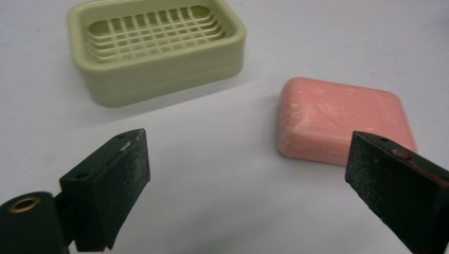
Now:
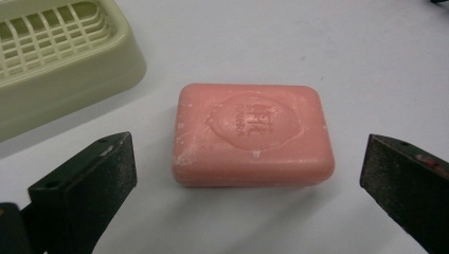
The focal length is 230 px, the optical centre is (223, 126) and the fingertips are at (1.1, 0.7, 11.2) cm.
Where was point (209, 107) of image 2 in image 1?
[315, 95]
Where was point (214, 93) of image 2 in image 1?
[318, 86]
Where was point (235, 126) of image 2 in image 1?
[337, 112]
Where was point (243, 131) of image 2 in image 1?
[343, 116]
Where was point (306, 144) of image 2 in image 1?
[395, 133]
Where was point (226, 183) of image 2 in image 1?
[322, 157]
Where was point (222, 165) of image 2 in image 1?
[329, 138]
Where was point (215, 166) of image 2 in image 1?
[323, 138]
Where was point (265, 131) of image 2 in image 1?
[361, 119]
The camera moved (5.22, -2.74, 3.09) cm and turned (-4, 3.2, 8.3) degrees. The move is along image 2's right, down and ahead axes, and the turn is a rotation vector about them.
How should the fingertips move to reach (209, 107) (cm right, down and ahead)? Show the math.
In image 1: (315, 95)
Lens distortion: small
Corrected for the turn = (315, 95) rotated by (4, -3.2, -8.3) degrees = (295, 67)
Parallax in x = 295 - 209 = 86 px
Pixels from centre = 295 - 223 = 72 px
Depth = (focal length * move right - pixels from centre * move ahead) / parallax = (230 * 5.22 - 72 * 3.09) / 86 = (1200.6 - 222.48) / 86 = 978.12 / 86 = 11.4 cm
Right of the camera = (x - centre x) * depth / focal length = (209 - 223) * 11.4 / 230 = -0.7 cm
Down from the camera = (y - centre y) * depth / focal length = (107 - 126) * 11.4 / 230 = -0.9 cm
Offset = (right, down, depth) - fingertips = (-0.7, -0.9, 11.4) - (1.1, 0.7, 11.2) = (-1.8, -1.6, 0.2) cm
Would the fingertips close on that exact spot? maybe
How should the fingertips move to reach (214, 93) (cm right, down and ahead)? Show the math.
In image 1: (318, 86)
Lens distortion: small
Corrected for the turn = (318, 86) rotated by (4, -3.2, -8.3) degrees = (297, 58)
Parallax in x = 297 - 214 = 83 px
Pixels from centre = 297 - 223 = 74 px
Depth = (focal length * move right - pixels from centre * move ahead) / parallax = (230 * 5.22 - 74 * 3.09) / 83 = (1200.6 - 228.66) / 83 = 971.94 / 83 = 11.7 cm
Right of the camera = (x - centre x) * depth / focal length = (214 - 223) * 11.7 / 230 = -0.5 cm
Down from the camera = (y - centre y) * depth / focal length = (93 - 126) * 11.7 / 230 = -1.7 cm
Offset = (right, down, depth) - fingertips = (-0.5, -1.7, 11.7) - (1.1, 0.7, 11.2) = (-1.6, -2.4, 0.5) cm
Would the fingertips close on that exact spot? no
